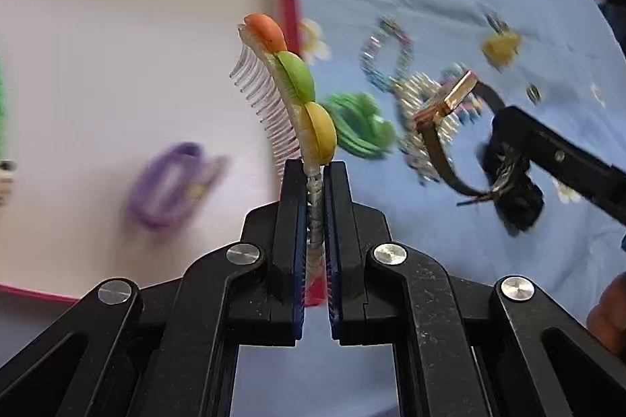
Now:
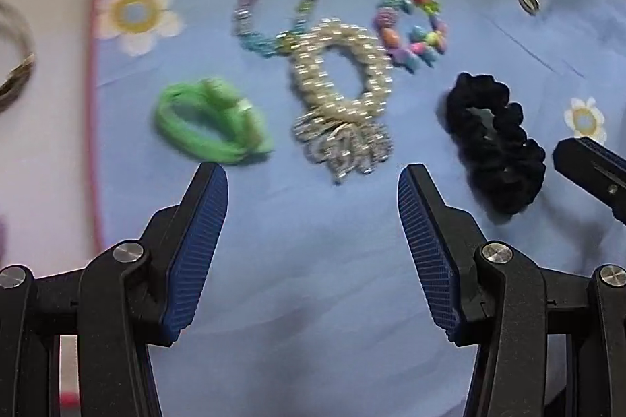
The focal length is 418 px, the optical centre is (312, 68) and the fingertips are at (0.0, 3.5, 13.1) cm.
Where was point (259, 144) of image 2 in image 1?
[386, 146]
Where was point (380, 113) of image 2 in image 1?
[449, 145]
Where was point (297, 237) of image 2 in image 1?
[400, 216]
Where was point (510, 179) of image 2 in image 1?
[522, 203]
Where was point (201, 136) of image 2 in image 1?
[352, 133]
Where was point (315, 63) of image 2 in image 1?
[415, 101]
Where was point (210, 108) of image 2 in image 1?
[360, 115]
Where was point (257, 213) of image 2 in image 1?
[378, 195]
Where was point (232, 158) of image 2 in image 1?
[368, 152]
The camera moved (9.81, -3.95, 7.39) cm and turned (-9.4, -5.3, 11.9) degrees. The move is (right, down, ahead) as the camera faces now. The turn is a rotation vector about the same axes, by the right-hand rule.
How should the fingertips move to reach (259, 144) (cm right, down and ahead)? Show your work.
Match in image 1: (386, 146)
Lens distortion: small
Corrected for the turn = (386, 146) rotated by (9.4, 5.3, -11.9) degrees = (433, 57)
Disparity in x = 433 − 259 = 174 px
Pixels from centre = 433 − 312 = 121 px
Depth = (focal length × move right − pixels from centre × move ahead) ÷ disparity = (418 × 9.81 − 121 × 7.39) ÷ 174 = (4100.58 − 894.19) ÷ 174 = 3206.39 ÷ 174 = 18.4 cm
Right of the camera = (x − centre x) × depth ÷ focal length = (259 − 312) × 18.4 ÷ 418 = -2.3 cm
Down from the camera = (y − centre y) × depth ÷ focal length = (144 − 68) × 18.4 ÷ 418 = 3.3 cm
From the fingertips = (right, down, depth) − fingertips = (-2.3, 3.3, 18.4) − (0.0, 3.5, 13.1) = (-2.3, -0.2, 5.3) cm
Between the fingers? no
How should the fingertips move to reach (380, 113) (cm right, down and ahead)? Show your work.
Match in image 1: (449, 145)
Lens distortion: too large to triangulate
Estimated depth ≈ 21.5 cm
Right of the camera = (x − centre x) × depth ÷ focal length = (380 − 312) × 21.5 ÷ 418 = 3.5 cm
Down from the camera = (y − centre y) × depth ÷ focal length = (113 − 68) × 21.5 ÷ 418 = 2.3 cm
From the fingertips = (right, down, depth) − fingertips = (3.5, 2.3, 21.5) − (0.0, 3.5, 13.1) = (3.5, -1.2, 8.4) cm
Between the fingers? no
